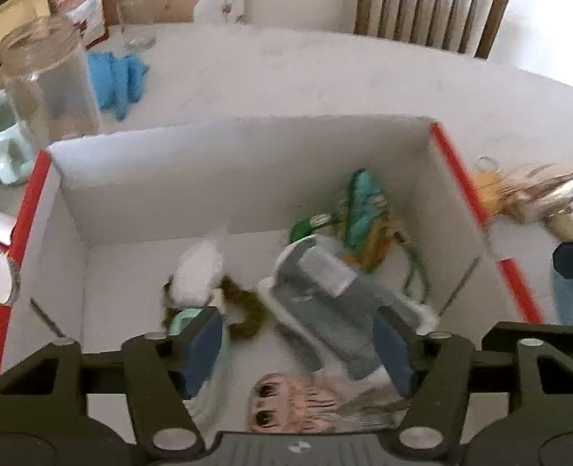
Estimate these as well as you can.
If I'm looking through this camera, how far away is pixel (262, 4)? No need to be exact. 1136 mm.
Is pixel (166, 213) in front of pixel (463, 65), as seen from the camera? Yep.
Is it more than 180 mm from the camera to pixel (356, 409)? Yep.
